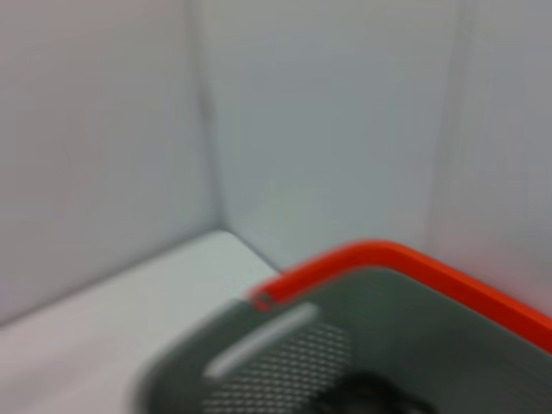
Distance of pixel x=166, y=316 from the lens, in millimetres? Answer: 641 mm.
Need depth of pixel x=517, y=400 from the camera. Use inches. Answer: 15 in.
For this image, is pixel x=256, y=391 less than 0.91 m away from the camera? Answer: Yes.
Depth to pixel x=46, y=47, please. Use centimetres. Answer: 57 cm.
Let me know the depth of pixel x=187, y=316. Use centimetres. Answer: 64 cm.
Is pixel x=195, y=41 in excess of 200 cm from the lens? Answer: No.
